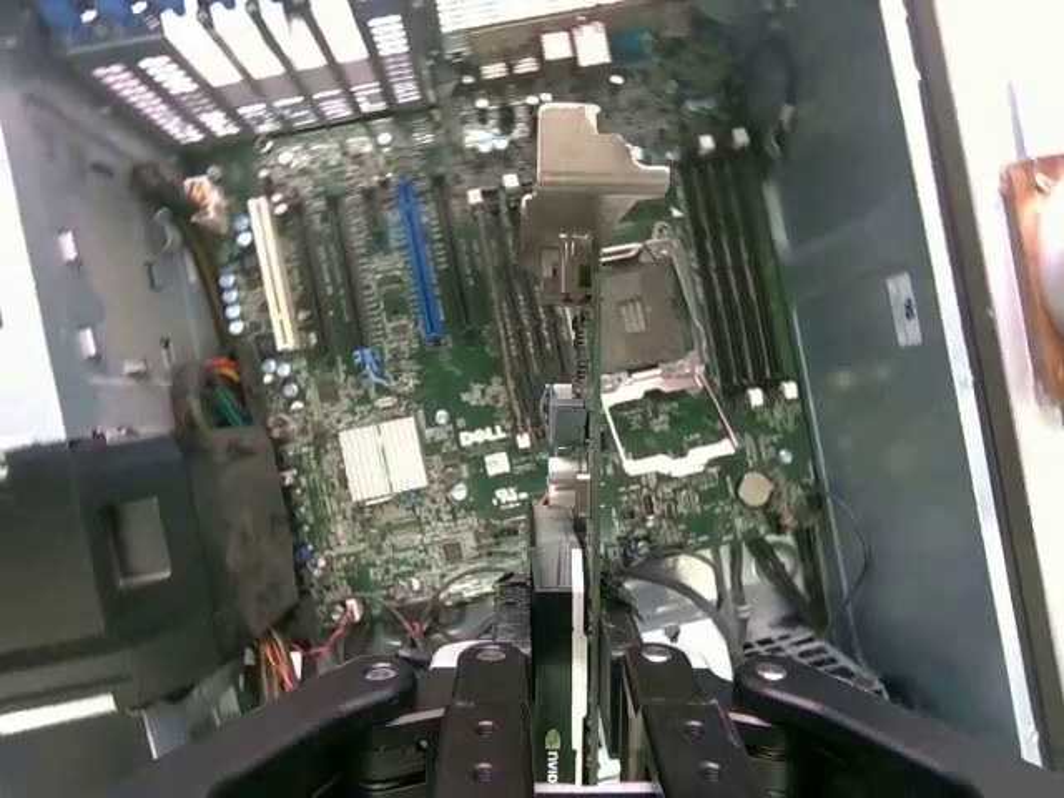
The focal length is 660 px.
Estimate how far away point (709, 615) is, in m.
0.31
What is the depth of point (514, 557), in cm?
38.4
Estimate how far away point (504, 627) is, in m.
0.13
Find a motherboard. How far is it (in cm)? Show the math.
Position in the image: (383, 300)
Endpoints: (245, 376), (775, 264)
Apparent size = sqrt((775 - 245)^2 + (376 - 264)^2) = 542 px
True size: about 31.2 cm
Depth = focal length * true size / apparent size = 660 * 31.2 / 542 = 38.0 cm
